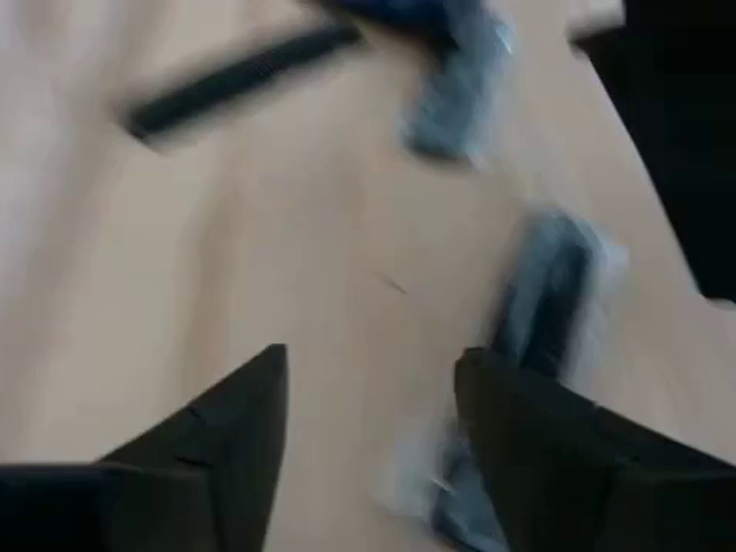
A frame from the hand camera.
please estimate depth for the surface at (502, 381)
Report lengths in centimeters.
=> Seen from the camera, the surface at (502, 381) lies at a depth of 8.7 cm.
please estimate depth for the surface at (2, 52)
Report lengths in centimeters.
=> Seen from the camera, the surface at (2, 52) lies at a depth of 20.7 cm.
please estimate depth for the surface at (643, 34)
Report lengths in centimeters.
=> Seen from the camera, the surface at (643, 34) lies at a depth of 12.1 cm.
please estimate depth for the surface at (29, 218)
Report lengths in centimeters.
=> Seen from the camera, the surface at (29, 218) lies at a depth of 16.0 cm.
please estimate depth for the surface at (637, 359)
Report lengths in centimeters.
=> Seen from the camera, the surface at (637, 359) lies at a depth of 17.3 cm.
